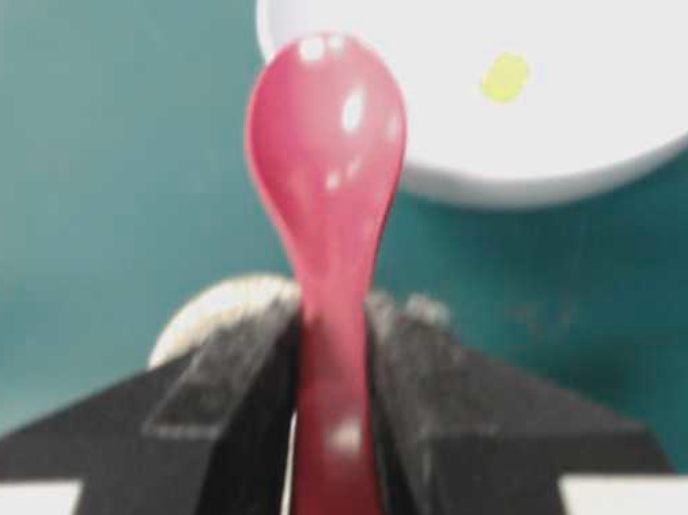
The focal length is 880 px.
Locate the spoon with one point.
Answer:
[327,156]

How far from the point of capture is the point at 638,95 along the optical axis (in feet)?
0.959

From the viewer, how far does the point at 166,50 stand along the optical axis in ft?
1.203

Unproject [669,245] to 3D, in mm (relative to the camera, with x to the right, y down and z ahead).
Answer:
(104, -4, 283)

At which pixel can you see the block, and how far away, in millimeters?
(505, 78), 306 millimeters

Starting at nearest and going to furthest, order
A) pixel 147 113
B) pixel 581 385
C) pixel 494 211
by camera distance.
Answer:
pixel 581 385 → pixel 494 211 → pixel 147 113

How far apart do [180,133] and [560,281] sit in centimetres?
15.4

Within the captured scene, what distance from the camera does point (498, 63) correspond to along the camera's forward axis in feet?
1.010

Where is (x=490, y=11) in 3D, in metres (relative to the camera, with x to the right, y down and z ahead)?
(0.054, -0.091, 0.330)

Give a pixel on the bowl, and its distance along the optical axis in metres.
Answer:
(570,37), 0.321 metres

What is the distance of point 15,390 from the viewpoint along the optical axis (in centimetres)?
29.2

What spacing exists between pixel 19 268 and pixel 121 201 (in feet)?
0.142

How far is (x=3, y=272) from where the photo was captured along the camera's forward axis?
0.318 m

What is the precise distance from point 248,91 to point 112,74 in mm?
60

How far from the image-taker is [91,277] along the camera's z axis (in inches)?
12.23

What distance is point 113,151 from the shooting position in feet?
1.117

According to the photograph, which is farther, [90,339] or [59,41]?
[59,41]

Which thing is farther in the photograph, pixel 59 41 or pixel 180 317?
pixel 59 41

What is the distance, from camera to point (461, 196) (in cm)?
24.8

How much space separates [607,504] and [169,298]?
0.240 metres
